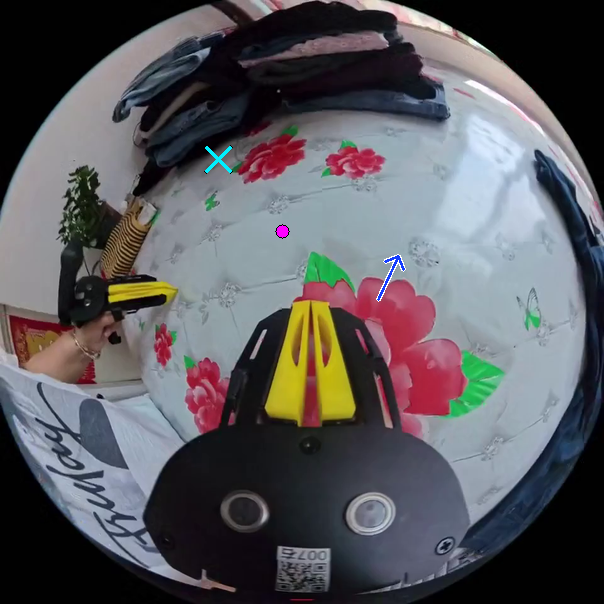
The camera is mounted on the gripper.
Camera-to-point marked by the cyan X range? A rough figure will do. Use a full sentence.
The range from the camera to the point marked by the cyan X is 28 centimetres.
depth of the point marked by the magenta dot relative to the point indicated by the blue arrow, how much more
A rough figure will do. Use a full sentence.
Taking the point indicated by the blue arrow as the reference, the point marked by the magenta dot is farther away by 4 centimetres.
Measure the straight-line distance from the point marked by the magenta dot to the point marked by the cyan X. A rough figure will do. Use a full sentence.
Between the point marked by the magenta dot and the point marked by the cyan X, the distance is 31 centimetres.
